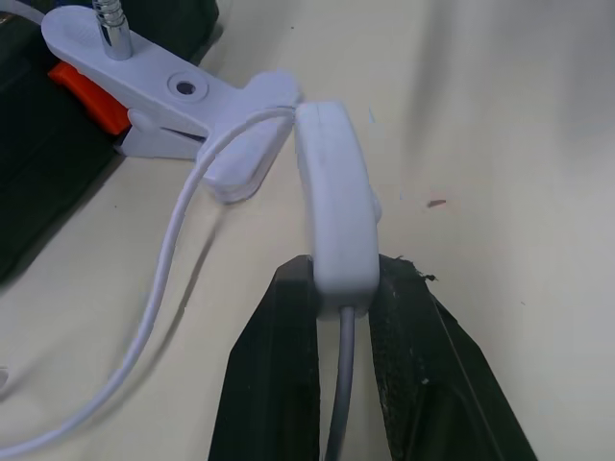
| depth to the white switch at [333, 202] | 83 mm |
| width of the white switch at [333, 202] | 16 mm |
